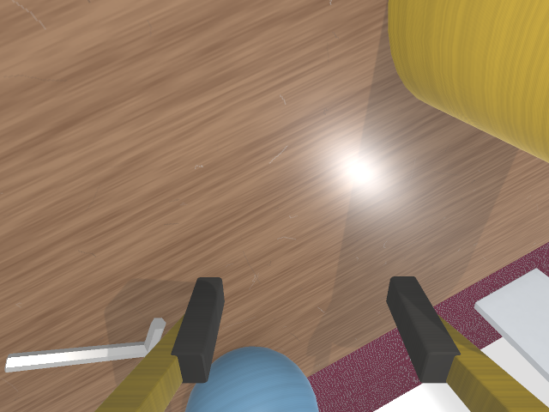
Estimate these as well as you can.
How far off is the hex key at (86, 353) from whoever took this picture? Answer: It's roughly 12.9 cm from the lens.
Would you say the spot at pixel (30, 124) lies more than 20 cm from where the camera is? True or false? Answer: false
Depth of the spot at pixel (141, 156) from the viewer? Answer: Approximately 9.4 cm.
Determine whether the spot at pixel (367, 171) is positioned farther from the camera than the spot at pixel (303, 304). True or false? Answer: false
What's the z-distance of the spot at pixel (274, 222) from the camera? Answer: 13.0 cm from the camera.
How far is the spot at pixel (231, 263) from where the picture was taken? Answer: 13.5 cm.
